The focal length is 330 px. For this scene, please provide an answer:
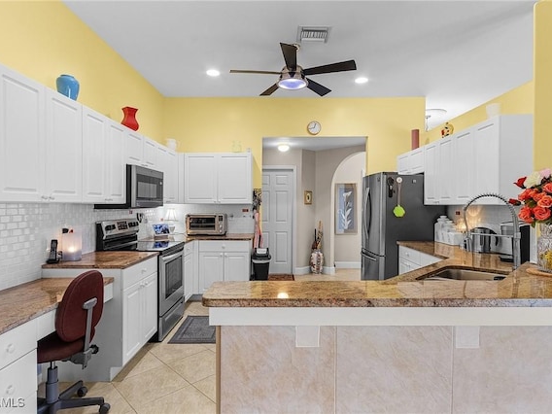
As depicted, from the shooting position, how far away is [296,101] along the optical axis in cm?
511

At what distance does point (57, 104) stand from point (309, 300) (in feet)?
7.12

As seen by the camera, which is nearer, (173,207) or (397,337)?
(397,337)

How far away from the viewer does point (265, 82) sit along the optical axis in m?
4.43

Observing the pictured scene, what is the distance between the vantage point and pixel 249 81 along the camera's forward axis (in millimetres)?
4387

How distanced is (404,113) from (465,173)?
195 centimetres

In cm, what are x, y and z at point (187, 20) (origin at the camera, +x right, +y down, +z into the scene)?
(-80, -168, 298)

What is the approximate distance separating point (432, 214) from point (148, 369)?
372cm

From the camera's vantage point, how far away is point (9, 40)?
2.20 metres

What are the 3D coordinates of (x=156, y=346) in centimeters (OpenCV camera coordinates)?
(-115, 135, 318)

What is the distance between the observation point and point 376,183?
438 centimetres

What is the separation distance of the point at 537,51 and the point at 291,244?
498 centimetres

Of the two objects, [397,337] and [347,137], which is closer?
[397,337]

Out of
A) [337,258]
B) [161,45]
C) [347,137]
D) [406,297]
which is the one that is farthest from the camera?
[337,258]

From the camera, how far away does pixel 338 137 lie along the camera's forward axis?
5.17 m

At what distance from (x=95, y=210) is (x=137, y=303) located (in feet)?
3.71

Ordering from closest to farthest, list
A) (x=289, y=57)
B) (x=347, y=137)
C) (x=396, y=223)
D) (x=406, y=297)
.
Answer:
(x=406, y=297)
(x=289, y=57)
(x=396, y=223)
(x=347, y=137)

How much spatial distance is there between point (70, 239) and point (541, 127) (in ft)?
11.3

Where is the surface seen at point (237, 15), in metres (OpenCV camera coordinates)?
(-0.34, -1.68, 2.90)

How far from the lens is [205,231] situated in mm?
4855

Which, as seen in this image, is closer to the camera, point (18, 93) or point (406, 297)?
point (406, 297)

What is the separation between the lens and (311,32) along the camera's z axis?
315cm

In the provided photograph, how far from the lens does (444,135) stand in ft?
14.0
